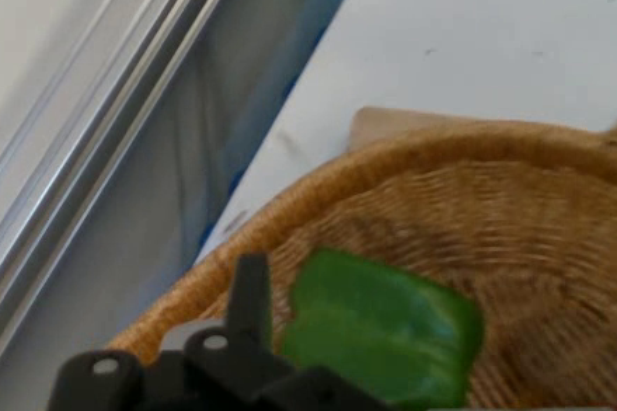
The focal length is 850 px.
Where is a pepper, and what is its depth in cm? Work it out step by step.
Pixel: (400, 334)
Endpoints: (290, 295), (470, 367)
Apparent size = √((470 - 290)² + (367 - 295)²) = 194 px
True size ≈ 7.8 cm
Depth = focal length · true size / apparent size = 850 · 7.8 / 194 = 34.2 cm
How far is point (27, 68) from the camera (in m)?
0.60
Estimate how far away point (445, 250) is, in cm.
39.0
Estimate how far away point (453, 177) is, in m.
0.37
